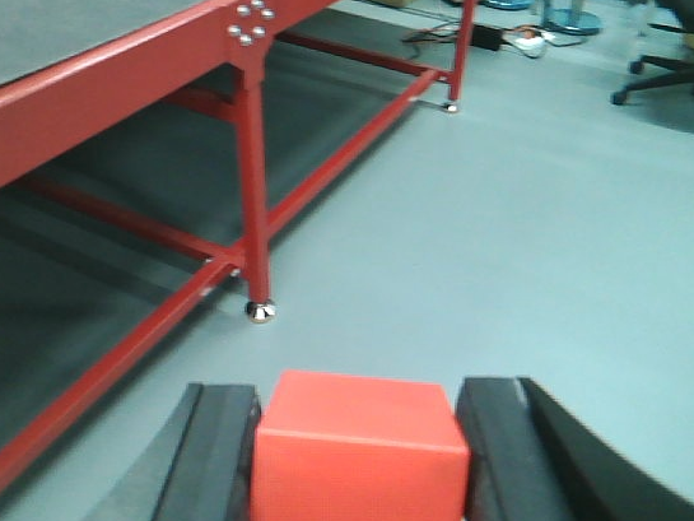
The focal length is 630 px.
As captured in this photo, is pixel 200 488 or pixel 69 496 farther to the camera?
pixel 69 496

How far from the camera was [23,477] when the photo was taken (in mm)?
1242

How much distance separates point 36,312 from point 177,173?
26.89 inches

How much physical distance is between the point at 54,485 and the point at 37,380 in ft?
0.925

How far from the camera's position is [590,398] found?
1.427 m

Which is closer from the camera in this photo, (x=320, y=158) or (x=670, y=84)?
(x=320, y=158)

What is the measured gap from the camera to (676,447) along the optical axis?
133.4 centimetres

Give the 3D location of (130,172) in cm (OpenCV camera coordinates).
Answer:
(-71.1, -29.0, 207.5)

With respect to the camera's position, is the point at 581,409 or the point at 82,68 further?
the point at 581,409

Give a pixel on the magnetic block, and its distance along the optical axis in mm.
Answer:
(358, 478), 97 mm

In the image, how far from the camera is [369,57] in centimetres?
258.1

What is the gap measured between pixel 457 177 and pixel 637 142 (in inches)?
31.02

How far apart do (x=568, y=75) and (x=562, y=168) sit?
88.8cm

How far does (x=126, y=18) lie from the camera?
95.0 centimetres

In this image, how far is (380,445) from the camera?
9.6 centimetres

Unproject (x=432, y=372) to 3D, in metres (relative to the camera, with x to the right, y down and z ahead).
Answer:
(0.199, 0.262, 1.469)

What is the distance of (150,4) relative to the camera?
100.5 cm

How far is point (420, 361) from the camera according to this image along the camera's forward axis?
1.494 m

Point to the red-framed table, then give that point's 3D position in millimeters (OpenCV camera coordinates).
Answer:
[111,88], at (-327, -239, 876)
